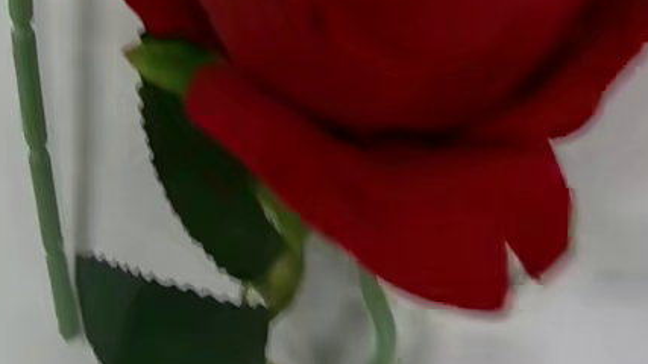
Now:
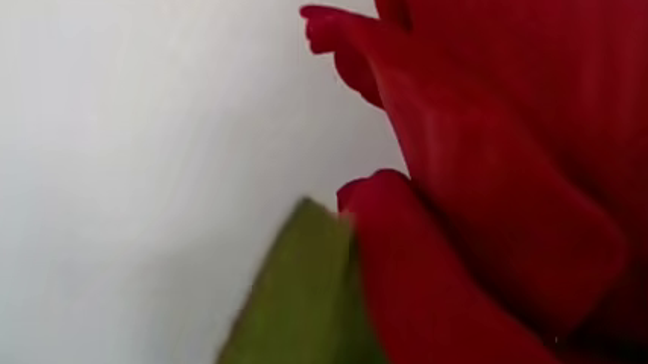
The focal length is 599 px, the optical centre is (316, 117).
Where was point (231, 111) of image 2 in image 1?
out of view
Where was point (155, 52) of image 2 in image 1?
out of view
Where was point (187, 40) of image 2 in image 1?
out of view
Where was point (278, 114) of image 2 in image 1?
out of view
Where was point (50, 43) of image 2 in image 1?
out of view
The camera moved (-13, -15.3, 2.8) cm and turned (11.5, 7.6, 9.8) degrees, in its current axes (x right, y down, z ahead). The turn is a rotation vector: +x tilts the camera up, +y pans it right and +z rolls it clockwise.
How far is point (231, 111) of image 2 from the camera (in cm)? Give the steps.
Same point in image 1: out of view, so can't triangulate
Depth: about 11.0 cm
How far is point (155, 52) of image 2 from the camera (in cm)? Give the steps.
Same point in image 1: out of view, so can't triangulate
Depth: about 11.2 cm
